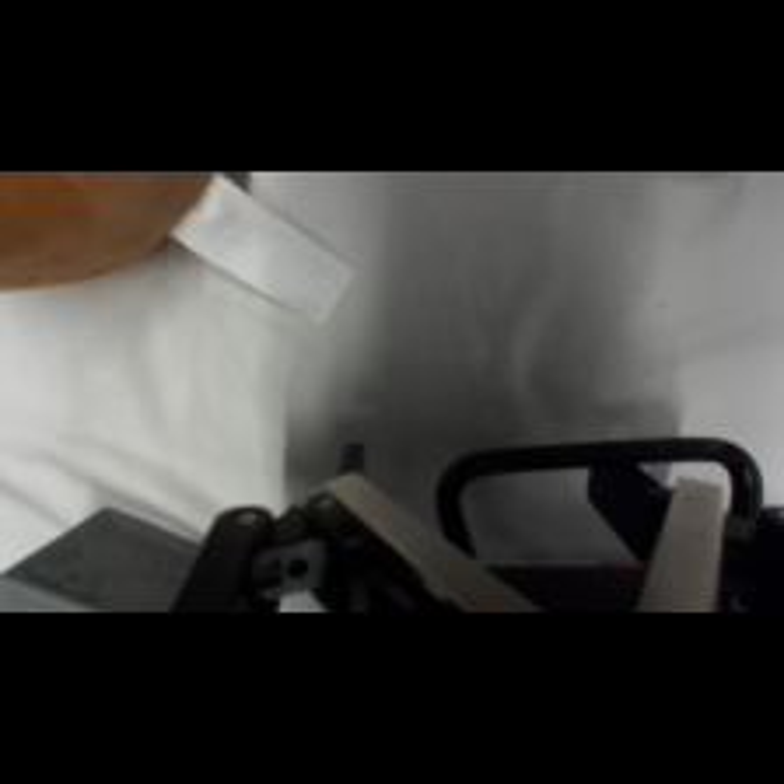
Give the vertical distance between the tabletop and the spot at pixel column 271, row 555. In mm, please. Its height is 79 millimeters.
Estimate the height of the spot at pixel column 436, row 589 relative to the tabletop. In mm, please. Its height is 99 millimeters.
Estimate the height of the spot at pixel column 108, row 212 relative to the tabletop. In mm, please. Its height is 53 millimeters.
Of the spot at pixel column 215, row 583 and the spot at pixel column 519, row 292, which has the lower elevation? It's the spot at pixel column 519, row 292.
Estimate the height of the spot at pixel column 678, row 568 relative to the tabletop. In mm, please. Its height is 98 millimeters.
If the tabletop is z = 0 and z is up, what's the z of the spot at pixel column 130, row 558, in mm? Its height is 21 millimeters.
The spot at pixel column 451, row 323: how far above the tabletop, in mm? Its height is 0 millimeters.
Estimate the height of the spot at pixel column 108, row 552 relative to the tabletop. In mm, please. It's 22 millimeters up.
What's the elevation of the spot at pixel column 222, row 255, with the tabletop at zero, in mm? Its height is 17 millimeters.
